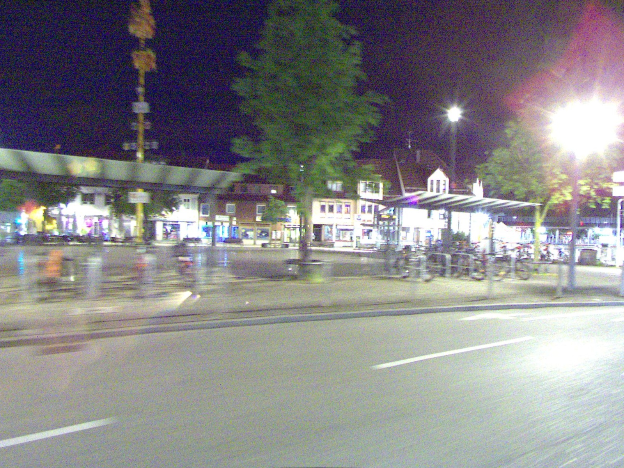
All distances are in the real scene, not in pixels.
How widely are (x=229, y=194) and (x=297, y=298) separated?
45.2 metres

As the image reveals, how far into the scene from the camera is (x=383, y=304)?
25.0ft

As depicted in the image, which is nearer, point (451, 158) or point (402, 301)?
point (402, 301)

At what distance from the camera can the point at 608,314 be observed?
747 cm

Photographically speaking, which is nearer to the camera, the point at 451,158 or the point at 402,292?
the point at 402,292

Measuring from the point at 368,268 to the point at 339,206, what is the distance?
3806 cm

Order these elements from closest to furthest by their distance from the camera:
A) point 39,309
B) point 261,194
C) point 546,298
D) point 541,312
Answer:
point 39,309 < point 541,312 < point 546,298 < point 261,194

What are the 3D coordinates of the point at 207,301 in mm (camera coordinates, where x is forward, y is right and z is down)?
(7486, -2024, 1267)

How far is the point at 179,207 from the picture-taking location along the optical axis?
50961mm

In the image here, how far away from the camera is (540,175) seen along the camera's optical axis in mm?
15133

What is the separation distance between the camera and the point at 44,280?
7.52m

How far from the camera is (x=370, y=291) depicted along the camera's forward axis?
8.89m

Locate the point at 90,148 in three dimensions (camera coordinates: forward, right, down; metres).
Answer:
(54.70, -31.18, -11.64)

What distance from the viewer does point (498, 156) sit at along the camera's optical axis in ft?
56.0

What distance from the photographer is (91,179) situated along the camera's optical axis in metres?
8.43

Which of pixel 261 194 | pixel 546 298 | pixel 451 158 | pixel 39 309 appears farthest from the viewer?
pixel 261 194

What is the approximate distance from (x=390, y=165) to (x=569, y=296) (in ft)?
160

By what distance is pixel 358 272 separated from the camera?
12924 mm

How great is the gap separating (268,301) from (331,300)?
1278 mm

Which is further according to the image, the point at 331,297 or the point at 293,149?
the point at 293,149

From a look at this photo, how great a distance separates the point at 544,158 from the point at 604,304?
770 cm

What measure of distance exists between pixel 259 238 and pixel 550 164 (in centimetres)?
4079

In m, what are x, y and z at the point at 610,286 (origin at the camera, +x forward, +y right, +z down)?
(10.79, 8.52, 1.43)
